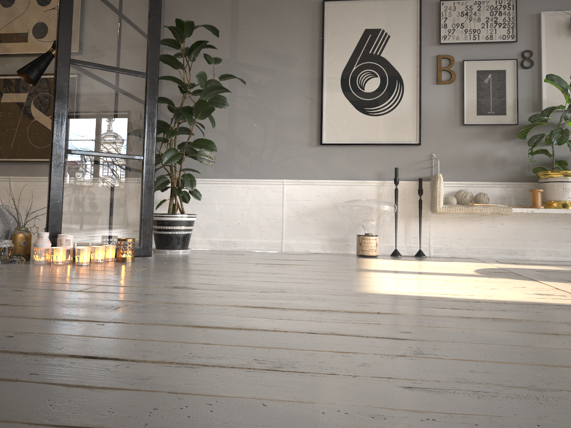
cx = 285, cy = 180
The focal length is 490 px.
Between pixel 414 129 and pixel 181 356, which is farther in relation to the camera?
pixel 414 129

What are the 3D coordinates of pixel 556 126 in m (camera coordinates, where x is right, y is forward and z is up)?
(1.98, 3.60, 0.39)

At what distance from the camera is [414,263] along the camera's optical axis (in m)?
3.29

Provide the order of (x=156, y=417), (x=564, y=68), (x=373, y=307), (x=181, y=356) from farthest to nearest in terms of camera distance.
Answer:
1. (x=564, y=68)
2. (x=373, y=307)
3. (x=181, y=356)
4. (x=156, y=417)

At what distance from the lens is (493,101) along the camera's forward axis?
12.8ft

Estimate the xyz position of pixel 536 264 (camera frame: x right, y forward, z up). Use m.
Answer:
(1.73, 3.39, -0.58)

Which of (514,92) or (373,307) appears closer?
(373,307)

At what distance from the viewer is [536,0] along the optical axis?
3.94 metres

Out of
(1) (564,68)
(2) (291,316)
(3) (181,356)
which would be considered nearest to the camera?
(3) (181,356)

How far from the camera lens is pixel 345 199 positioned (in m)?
4.04

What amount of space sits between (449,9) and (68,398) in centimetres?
402

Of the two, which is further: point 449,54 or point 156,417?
point 449,54

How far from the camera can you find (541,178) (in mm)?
3631

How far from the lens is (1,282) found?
6.72 ft

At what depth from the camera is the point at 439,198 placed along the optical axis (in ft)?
11.9

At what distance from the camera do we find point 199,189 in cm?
423

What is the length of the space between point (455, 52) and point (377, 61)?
0.62 meters

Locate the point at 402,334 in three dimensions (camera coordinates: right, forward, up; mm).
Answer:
(310, 1310, -409)

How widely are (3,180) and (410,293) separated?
397 cm

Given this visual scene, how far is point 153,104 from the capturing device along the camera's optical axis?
3.30 meters

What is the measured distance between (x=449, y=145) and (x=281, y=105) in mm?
1407

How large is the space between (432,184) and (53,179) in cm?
268

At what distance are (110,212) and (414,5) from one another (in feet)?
9.43
